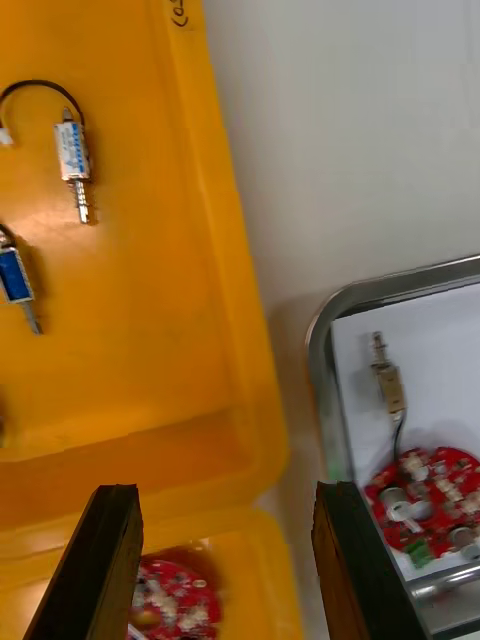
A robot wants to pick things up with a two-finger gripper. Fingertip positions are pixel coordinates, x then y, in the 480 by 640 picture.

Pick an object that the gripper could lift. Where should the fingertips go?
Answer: [[355, 379], [406, 366]]

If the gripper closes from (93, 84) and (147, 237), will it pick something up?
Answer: No

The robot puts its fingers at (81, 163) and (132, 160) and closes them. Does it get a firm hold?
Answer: No

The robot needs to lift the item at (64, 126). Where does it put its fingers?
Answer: [[48, 179], [113, 173]]

